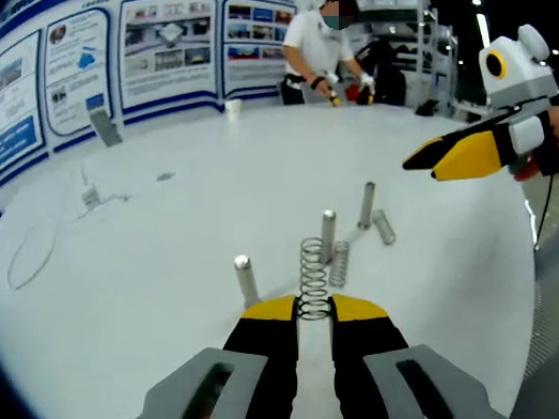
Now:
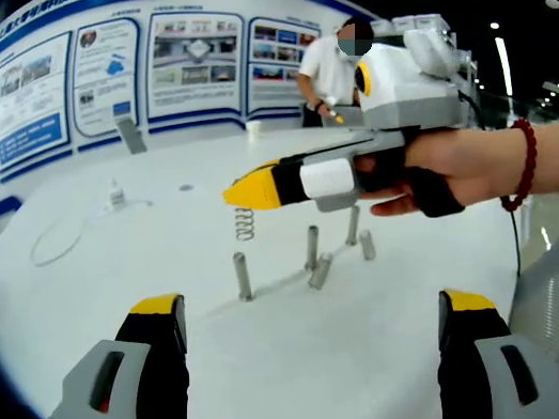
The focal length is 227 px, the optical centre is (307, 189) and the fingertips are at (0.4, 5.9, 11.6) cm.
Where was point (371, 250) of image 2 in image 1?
[389, 233]
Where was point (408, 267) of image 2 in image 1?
[431, 249]
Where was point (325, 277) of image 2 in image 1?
[345, 270]
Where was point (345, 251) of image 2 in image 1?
[360, 237]
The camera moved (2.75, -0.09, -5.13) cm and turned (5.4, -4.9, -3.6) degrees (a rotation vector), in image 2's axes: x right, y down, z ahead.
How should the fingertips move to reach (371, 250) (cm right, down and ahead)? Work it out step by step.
In image 1: (389, 233)
Lens distortion: small
Corrected for the turn = (389, 233) rotated by (-5.4, 4.9, 3.6) degrees = (410, 264)
Disparity in x = 410 - 371 = 39 px
Pixels from centre = 410 - 307 = 103 px
Depth = (focal length * move right - pixels from centre * move ahead) / disparity = (227 * 2.75 - 103 * (-5.13)) / 39 = (624.25 - (-528.39)) / 39 = 1152.64 / 39 = 29.6 cm
Right of the camera ≈ 8.7 cm
Down from the camera ≈ 8.4 cm
From the fingertips = (right, down, depth) - fingertips = (8.7, 8.4, 29.6) - (0.4, 5.9, 11.6) = (8.3, 2.5, 18.0) cm
If I closed now, would that point be between the fingertips? no
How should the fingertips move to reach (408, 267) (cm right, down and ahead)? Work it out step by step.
In image 1: (431, 249)
Lens distortion: too large to triangulate
Depth ≈ 26.2 cm
Right of the camera ≈ 13.1 cm
Down from the camera ≈ 10.2 cm
From the fingertips = (right, down, depth) - fingertips = (13.1, 10.2, 26.2) - (0.4, 5.9, 11.6) = (12.7, 4.3, 14.6) cm
If I closed now, would that point be between the fingertips? no
